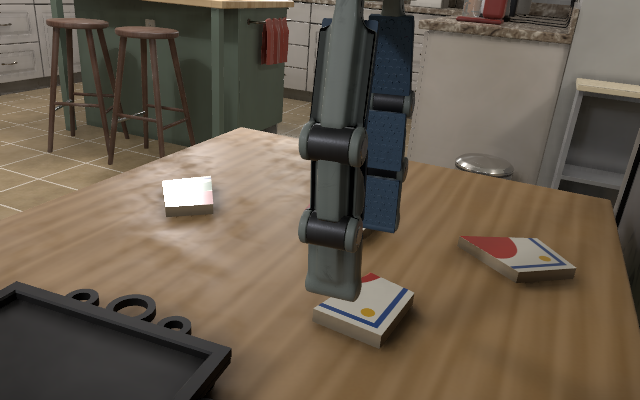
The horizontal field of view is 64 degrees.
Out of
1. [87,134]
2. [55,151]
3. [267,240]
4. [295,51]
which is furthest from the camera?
[295,51]

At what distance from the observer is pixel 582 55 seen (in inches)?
83.04

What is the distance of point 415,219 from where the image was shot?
17.82 inches

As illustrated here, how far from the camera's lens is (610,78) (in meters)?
2.095

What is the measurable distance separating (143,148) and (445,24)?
1.968 meters

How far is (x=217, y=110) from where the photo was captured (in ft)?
9.566

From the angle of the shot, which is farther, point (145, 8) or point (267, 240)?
point (145, 8)

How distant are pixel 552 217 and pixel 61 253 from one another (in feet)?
1.359

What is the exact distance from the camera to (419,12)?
160.08 inches

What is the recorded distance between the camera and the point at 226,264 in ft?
1.179

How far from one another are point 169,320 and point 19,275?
0.413ft

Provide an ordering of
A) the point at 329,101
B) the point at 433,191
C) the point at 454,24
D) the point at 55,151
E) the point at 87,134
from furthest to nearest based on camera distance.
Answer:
the point at 87,134
the point at 55,151
the point at 454,24
the point at 433,191
the point at 329,101

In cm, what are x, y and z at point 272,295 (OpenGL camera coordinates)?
(-3.0, -6.1, -32.8)

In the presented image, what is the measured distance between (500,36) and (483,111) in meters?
0.333

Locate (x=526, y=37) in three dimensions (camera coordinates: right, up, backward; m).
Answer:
(0.872, 0.686, -2.176)

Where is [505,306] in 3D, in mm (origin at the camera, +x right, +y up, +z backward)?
(121, -69, -336)

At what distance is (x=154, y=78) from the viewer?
106.64 inches

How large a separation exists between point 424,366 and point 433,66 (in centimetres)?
227.8

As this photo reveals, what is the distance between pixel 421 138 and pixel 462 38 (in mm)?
496

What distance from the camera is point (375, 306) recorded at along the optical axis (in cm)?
30.9

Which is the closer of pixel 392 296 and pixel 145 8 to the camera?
pixel 392 296

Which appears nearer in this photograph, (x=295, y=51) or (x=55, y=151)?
(x=55, y=151)

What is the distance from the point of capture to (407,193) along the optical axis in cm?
50.9
